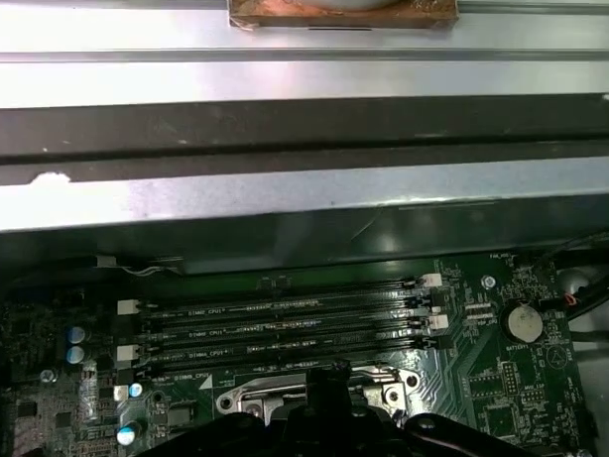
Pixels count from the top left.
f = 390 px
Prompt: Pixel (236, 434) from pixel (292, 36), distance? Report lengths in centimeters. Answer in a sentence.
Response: Measured in 3D, the distance from pixel (236, 434) to pixel (292, 36) is 24.6 cm.

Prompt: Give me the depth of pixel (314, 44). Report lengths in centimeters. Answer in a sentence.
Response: Pixel (314, 44) has a depth from the camera of 26.5 cm.

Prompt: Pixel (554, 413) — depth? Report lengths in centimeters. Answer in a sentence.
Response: The camera sees pixel (554, 413) at a depth of 20.9 cm.

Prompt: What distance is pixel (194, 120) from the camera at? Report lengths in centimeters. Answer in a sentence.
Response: In camera coordinates, pixel (194, 120) has a depth of 6.0 cm.

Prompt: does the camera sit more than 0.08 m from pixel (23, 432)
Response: yes

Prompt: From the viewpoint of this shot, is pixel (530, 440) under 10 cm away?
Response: no

